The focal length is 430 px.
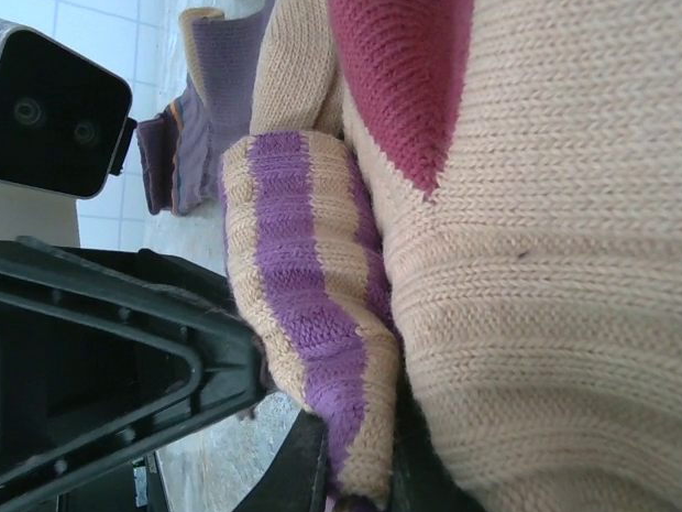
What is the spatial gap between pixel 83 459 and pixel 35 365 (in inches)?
1.13

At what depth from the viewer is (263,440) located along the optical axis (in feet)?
0.593

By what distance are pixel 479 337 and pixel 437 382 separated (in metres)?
0.010

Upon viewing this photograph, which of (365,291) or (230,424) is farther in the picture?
(230,424)

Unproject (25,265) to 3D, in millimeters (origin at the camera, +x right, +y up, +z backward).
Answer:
(-68, -2, -92)

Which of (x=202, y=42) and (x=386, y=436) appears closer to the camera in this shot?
(x=386, y=436)

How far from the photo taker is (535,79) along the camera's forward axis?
62 mm

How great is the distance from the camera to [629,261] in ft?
0.181

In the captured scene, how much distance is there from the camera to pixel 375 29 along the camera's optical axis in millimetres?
75

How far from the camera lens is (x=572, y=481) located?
0.192 ft

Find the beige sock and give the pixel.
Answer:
(564,298)

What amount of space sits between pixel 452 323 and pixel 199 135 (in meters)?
0.234

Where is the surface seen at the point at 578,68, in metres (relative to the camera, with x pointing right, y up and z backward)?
(0.033, 0.026, -0.058)

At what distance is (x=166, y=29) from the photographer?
50.6 centimetres

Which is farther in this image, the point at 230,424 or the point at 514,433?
the point at 230,424

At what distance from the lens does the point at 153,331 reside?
0.093 meters

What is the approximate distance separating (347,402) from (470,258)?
0.031 metres

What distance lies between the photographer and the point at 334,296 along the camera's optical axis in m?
0.086
